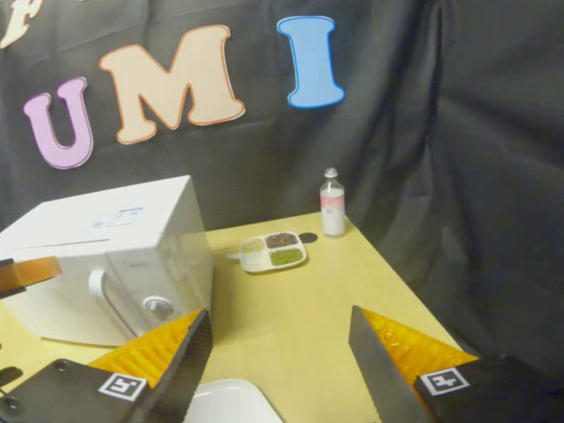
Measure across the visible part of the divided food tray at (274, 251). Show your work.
Real span ≈ 16.4 cm
Edges: (239, 258), (303, 245)
Span in pixels = √((303 − 239)² + (258 − 245)²) = 65 px
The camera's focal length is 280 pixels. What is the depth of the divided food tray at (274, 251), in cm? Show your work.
Depth = focal length × real span ÷ span in pixels = 280 × 16.4 ÷ 65 = 70.6 cm
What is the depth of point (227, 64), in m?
0.648
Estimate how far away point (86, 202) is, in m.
0.477
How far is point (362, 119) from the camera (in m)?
0.746
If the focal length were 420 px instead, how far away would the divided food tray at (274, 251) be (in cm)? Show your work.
Depth = focal length × real span ÷ span in pixels = 420 × 16.4 ÷ 65 = 106.0 cm
